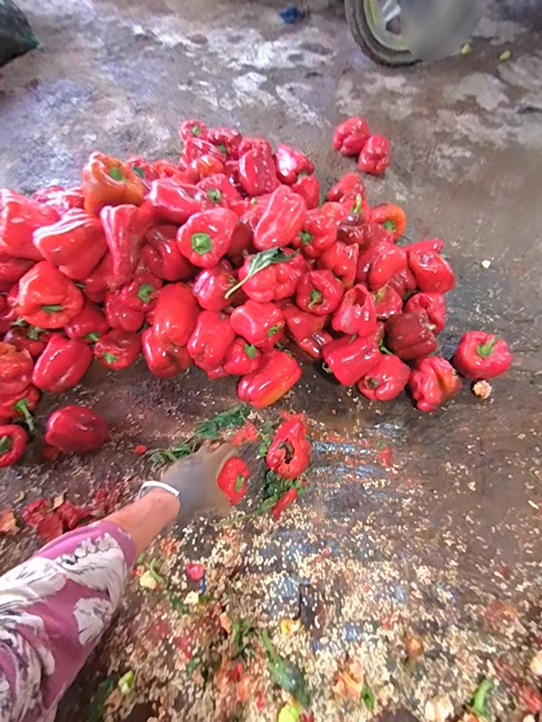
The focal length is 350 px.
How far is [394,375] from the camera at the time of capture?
630 millimetres

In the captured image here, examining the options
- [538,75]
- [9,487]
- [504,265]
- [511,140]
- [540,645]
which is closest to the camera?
[540,645]

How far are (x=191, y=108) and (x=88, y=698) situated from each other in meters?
1.41

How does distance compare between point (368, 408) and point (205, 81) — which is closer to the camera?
point (368, 408)

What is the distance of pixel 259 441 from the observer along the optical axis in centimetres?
64.7

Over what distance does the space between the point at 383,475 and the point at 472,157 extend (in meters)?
0.93

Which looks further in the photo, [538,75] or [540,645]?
[538,75]

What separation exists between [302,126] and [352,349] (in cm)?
81.8

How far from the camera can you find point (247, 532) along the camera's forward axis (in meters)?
0.58

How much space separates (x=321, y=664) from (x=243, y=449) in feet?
1.11

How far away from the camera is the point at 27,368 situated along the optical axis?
2.142 ft

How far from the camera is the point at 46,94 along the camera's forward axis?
3.736ft

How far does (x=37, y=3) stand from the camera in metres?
1.44

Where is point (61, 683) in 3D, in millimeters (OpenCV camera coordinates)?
(-158, 242, 258)

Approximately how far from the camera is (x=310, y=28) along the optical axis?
1302 mm

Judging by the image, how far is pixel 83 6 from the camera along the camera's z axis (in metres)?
1.40

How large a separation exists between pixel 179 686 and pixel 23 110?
1526 mm

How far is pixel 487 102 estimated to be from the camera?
1088mm

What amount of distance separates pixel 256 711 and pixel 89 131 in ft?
4.72

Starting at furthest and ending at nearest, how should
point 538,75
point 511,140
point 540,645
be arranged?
1. point 538,75
2. point 511,140
3. point 540,645

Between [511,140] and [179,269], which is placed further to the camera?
[511,140]

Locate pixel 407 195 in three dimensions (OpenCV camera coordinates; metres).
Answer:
(0.359, -0.433, 0.931)

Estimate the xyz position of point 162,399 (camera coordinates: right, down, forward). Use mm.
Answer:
(-213, 76, 685)
